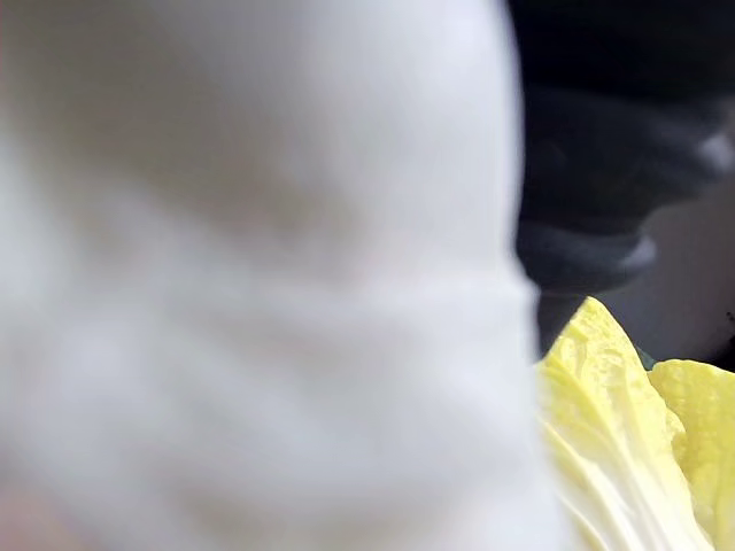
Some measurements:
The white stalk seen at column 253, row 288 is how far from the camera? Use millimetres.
The depth is 50 mm.
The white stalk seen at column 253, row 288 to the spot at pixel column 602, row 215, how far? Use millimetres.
~52 mm
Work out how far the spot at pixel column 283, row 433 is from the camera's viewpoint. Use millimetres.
Looks like 50 mm.
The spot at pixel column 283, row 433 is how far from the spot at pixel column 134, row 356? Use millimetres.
approx 23 mm
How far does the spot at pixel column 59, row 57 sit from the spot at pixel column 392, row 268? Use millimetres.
They're about 47 mm apart.
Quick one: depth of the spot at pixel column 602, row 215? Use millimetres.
Maybe 51 mm.
